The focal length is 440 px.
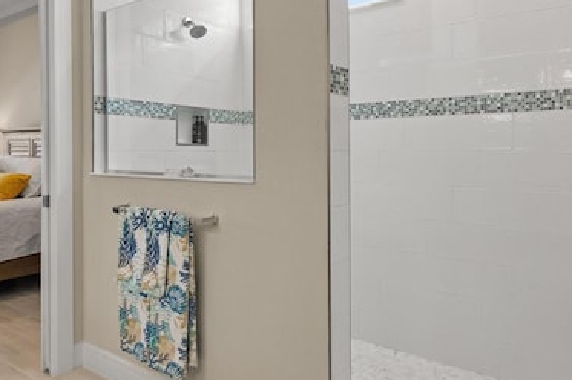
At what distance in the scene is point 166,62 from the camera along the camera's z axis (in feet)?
7.20

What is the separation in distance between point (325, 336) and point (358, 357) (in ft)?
3.46

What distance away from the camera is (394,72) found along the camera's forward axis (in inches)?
91.0

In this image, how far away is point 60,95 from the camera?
2.21 m

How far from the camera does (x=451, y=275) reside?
2197mm

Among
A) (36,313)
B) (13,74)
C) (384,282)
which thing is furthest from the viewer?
(13,74)

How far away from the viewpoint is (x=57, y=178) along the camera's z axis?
2252 millimetres

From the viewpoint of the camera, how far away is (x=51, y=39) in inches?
86.3

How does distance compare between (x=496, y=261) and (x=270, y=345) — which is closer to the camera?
(x=270, y=345)

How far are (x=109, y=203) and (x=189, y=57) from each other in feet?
2.65

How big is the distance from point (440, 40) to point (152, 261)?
1.70m

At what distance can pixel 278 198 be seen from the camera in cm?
155

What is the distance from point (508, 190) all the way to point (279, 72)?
1.22 meters

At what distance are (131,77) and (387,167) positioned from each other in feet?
4.69

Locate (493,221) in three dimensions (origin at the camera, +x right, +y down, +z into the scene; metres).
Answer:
(0.98, 0.14, 2.04)

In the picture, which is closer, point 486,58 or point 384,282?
point 486,58

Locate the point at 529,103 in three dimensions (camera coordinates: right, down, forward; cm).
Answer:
(110, -39, 189)

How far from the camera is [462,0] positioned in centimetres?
203

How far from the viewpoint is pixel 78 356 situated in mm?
2388

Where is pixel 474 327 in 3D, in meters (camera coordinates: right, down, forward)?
(0.92, 0.65, 2.14)

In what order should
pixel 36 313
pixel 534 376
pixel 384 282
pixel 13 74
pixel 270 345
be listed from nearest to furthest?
1. pixel 270 345
2. pixel 534 376
3. pixel 384 282
4. pixel 36 313
5. pixel 13 74

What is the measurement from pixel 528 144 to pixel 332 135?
1.07 meters

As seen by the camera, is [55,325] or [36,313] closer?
[55,325]
